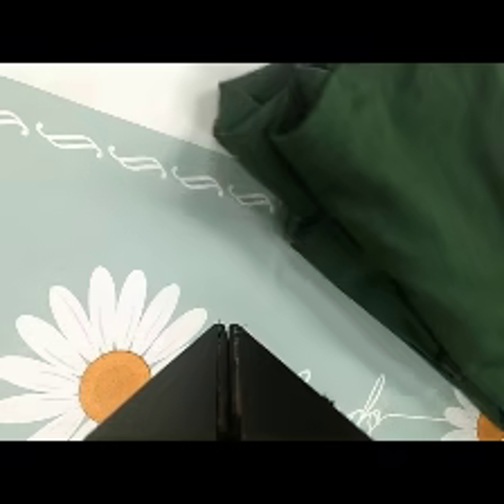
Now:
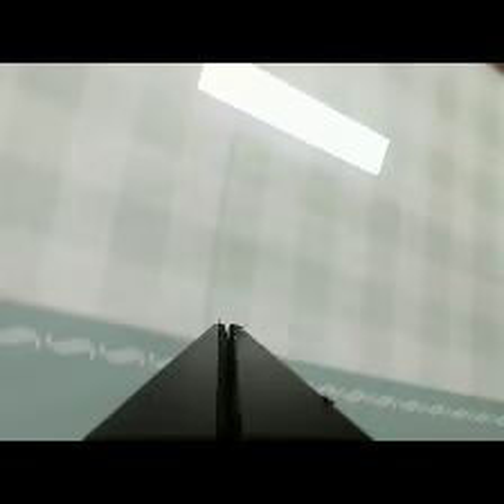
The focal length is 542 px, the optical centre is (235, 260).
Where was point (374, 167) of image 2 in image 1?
out of view
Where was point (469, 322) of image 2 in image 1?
out of view
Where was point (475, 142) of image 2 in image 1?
out of view
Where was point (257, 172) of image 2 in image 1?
out of view
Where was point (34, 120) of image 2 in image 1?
out of view
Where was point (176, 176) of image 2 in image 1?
out of view
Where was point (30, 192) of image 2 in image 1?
out of view
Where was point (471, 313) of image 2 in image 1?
out of view
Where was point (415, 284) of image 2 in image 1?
out of view
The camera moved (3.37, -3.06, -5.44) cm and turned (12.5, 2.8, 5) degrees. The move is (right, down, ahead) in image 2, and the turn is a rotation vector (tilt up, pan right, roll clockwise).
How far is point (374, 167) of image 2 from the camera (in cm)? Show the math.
In image 1: out of view, so can't triangulate
Estimated depth ~ 49.7 cm
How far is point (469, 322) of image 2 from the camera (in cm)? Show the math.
In image 1: out of view, so can't triangulate
Estimated depth ~ 54.4 cm
